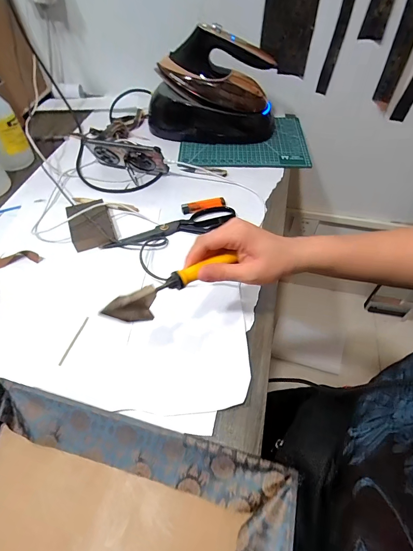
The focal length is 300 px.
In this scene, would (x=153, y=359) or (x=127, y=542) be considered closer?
(x=127, y=542)

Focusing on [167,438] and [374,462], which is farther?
[167,438]

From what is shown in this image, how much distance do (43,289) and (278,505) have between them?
1.451 ft

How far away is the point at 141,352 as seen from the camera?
0.40 meters

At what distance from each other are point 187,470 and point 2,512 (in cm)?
18.5

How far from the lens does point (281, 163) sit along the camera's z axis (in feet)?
2.23

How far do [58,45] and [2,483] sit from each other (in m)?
0.98

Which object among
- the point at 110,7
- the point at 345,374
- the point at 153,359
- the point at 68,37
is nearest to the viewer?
the point at 153,359

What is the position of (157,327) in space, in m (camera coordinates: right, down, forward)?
(-0.068, 0.071, 0.413)

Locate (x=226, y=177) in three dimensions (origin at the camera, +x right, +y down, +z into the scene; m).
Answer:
(0.043, -0.207, 0.634)

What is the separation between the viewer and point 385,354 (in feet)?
3.73

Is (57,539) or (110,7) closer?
(57,539)

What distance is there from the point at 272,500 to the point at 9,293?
46.3 centimetres

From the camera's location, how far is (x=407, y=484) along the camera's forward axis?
180 millimetres

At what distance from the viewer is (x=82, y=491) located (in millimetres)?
309

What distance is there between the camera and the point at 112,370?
0.39 metres

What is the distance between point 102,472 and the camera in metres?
0.32

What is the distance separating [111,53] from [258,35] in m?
0.39

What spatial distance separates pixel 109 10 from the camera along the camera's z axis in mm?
707

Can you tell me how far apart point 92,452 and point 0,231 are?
0.43 meters

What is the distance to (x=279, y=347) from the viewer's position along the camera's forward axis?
3.691 feet

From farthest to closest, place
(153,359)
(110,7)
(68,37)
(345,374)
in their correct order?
(345,374), (68,37), (110,7), (153,359)

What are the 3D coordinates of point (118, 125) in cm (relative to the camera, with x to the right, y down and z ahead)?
(-21.1, -36.0, 72.0)
